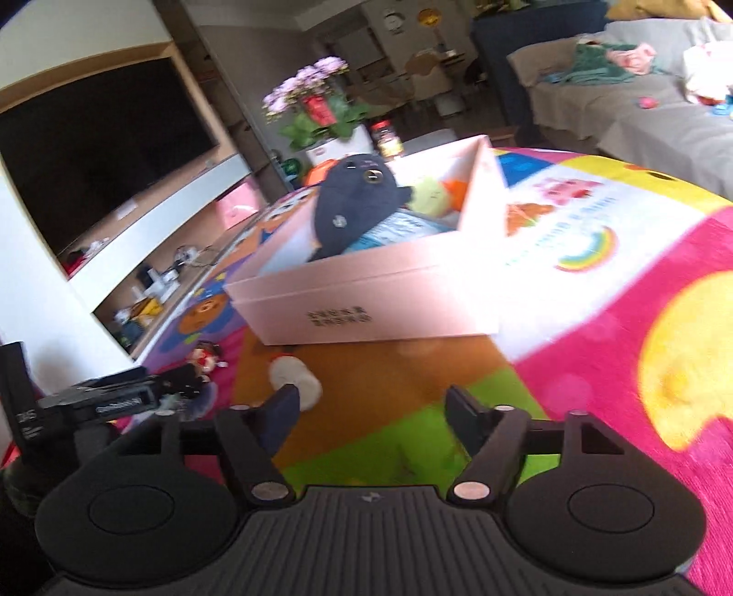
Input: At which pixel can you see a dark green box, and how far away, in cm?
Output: I can't spot any dark green box.
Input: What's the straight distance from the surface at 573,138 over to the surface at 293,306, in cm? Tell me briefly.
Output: Approximately 137.7 cm.
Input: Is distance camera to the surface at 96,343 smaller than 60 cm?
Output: no
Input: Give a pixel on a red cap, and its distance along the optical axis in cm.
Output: 386,124, 118.4 cm
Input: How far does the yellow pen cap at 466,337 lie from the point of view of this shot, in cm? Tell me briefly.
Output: I can't tell, because I don't see any yellow pen cap.
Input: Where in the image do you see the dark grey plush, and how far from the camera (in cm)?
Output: 352,202, 24.8 cm
